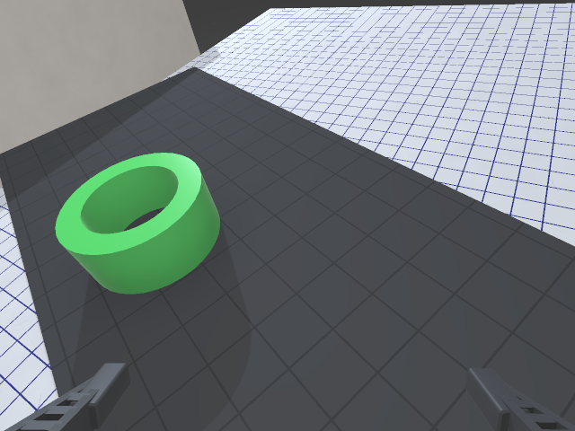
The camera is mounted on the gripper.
the spot at 229,376 depth value ... 208 mm.
farther item, the spot at 430,147 vs the spot at 315,118 ... The spot at 315,118.
the spot at 550,187 z distance from camera ... 271 mm.
